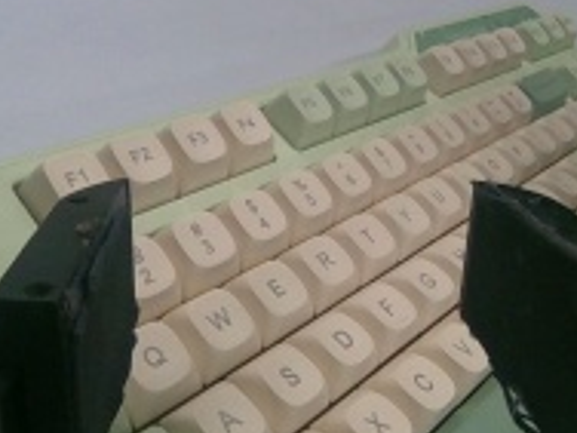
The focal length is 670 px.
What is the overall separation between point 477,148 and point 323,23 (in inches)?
5.19

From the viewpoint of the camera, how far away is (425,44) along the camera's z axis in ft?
0.949

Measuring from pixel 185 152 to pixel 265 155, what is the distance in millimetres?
29

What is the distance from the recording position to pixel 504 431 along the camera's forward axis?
6.32 inches

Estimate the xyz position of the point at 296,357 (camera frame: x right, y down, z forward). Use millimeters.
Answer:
(1, 31, 148)

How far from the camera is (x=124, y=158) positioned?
0.160 meters

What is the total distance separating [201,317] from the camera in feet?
0.474

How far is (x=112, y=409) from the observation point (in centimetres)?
8.2

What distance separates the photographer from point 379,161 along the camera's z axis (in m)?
0.207

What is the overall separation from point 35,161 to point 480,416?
0.123m

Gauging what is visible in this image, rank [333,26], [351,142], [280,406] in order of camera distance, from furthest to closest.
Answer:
[333,26] > [351,142] > [280,406]

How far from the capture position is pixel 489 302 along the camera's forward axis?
9.8 cm

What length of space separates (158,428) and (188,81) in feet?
0.551

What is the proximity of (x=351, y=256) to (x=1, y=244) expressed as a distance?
0.088 metres

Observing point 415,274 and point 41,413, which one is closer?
point 41,413

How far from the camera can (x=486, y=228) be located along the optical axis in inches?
3.94

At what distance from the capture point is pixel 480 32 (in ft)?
1.054

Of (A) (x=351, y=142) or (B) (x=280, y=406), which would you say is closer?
(B) (x=280, y=406)

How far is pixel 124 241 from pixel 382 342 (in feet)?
0.291

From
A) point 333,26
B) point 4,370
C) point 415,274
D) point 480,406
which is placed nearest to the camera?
point 4,370

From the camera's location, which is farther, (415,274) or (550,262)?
(415,274)

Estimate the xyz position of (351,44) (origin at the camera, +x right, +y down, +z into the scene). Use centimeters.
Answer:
(3.0, -8.6, 33.6)

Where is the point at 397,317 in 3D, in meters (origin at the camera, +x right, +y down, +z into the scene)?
(0.027, 0.025, 0.168)
